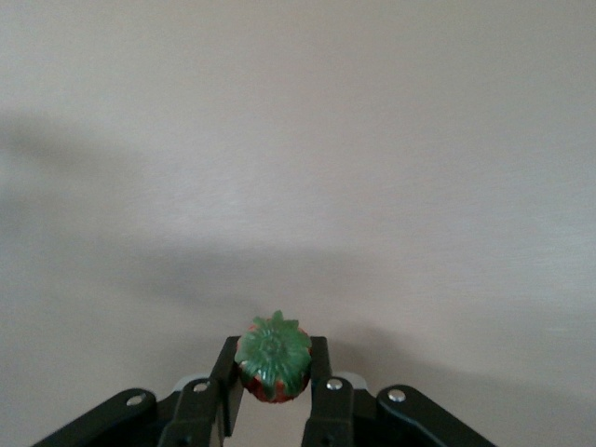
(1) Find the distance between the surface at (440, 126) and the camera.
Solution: 19.7 cm.
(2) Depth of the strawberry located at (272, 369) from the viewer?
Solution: 13.1 cm.
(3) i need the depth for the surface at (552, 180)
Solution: 18.0 cm.
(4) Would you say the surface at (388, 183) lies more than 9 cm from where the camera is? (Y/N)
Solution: Y.
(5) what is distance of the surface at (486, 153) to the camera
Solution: 19.0 cm.
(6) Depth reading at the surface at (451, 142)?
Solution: 19.5 cm.
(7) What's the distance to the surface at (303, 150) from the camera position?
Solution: 21.6 cm.
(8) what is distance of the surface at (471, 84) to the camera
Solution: 19.5 cm.
